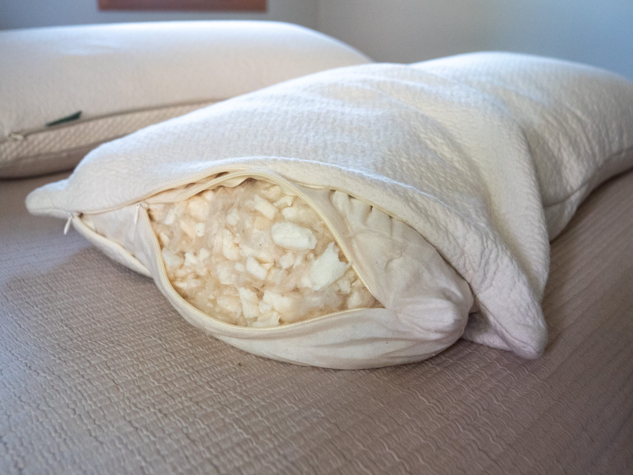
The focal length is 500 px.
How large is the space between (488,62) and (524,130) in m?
0.30

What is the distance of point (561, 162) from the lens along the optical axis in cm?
88

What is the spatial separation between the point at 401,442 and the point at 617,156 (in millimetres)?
879

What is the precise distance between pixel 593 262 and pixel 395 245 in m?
0.46

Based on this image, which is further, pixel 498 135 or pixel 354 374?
pixel 498 135

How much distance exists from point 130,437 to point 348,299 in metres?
0.26

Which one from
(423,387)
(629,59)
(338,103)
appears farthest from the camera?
(629,59)

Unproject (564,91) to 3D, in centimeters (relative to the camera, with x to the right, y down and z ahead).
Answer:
(50, -29, 101)

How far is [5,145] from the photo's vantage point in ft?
3.32

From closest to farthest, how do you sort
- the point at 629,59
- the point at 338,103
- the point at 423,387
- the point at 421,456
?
1. the point at 421,456
2. the point at 423,387
3. the point at 338,103
4. the point at 629,59

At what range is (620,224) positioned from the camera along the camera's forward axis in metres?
0.97

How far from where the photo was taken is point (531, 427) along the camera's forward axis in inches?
20.6

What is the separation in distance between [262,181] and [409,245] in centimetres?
20

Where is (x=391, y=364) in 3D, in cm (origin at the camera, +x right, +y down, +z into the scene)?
(9, 15, 59)

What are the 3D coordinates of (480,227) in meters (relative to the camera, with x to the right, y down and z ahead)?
(0.20, -0.01, 0.62)

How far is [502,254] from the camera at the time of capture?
0.61 metres

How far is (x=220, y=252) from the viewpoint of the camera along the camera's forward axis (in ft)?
2.05

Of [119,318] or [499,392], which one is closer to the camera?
[499,392]

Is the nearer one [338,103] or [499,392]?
[499,392]

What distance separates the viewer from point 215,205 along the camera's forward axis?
631 millimetres

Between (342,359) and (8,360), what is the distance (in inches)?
15.1

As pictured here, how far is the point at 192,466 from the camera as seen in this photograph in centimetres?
45

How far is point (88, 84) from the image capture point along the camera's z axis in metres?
1.13
